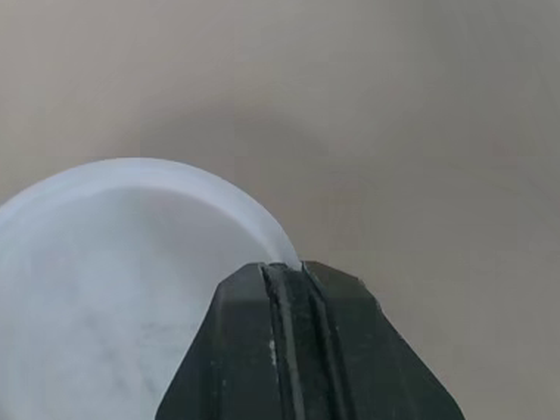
Operator: Find the difference in distance from the camera, the white lid located at (x=58, y=347) versus the point at (x=316, y=363). No need to be exact. Don't use digits.
Robot: Thirty-eight millimetres
Operator: Find the difference in distance from the camera, the point at (x=50, y=307) versus the point at (x=327, y=370). No need to be exact. Don't use digits.
Robot: Forty millimetres
Operator: Report the depth value at the point at (x=89, y=348). No need to be exact. Don't use digits.
Robot: One hundred five millimetres
